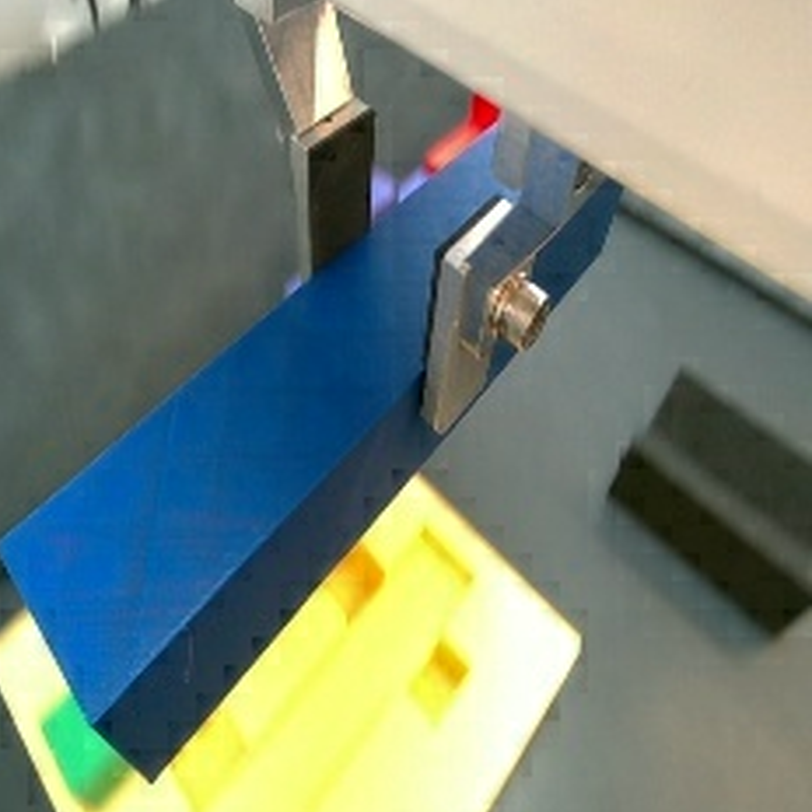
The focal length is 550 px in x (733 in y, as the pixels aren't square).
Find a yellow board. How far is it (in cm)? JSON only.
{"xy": [372, 740], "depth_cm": 27.3}
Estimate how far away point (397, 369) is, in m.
0.144
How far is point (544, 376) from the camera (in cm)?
44.8
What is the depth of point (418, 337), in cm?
14.9
